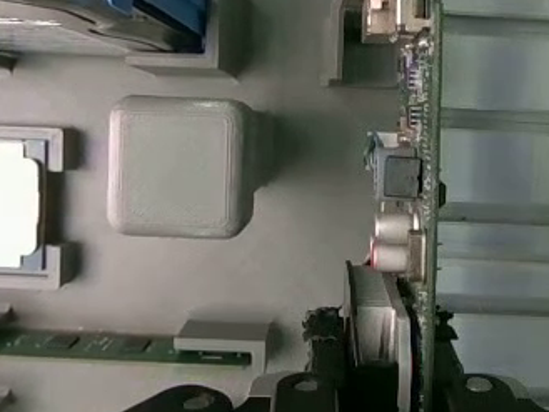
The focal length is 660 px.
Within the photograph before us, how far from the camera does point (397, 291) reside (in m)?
0.142

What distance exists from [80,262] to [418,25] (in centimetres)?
20.3

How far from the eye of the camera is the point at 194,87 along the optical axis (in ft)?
0.898

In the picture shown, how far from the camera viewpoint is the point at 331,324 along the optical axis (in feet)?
0.486

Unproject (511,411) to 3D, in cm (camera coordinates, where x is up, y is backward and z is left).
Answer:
(-3.2, -10.4, -3.8)

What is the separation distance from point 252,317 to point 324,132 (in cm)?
8.4

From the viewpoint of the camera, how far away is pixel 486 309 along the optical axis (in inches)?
11.02

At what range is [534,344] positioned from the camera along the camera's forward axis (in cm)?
27.9

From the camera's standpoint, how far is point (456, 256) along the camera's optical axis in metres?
0.279

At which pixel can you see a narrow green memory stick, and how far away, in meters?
(75, 344), 0.278 meters

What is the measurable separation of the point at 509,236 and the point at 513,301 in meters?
0.028

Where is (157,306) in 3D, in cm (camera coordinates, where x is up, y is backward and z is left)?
(-4.1, -28.7, 4.8)

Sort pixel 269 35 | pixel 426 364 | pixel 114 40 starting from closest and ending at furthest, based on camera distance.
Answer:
pixel 426 364
pixel 114 40
pixel 269 35

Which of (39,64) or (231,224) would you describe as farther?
(39,64)

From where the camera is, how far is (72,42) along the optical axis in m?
0.221

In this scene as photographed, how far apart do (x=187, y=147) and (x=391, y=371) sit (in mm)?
59

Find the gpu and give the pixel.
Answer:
[421, 154]

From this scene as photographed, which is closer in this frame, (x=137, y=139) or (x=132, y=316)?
(x=137, y=139)

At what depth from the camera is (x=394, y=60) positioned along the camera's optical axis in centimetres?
24.2

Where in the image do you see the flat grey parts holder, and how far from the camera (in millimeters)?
(286,237), 279 millimeters
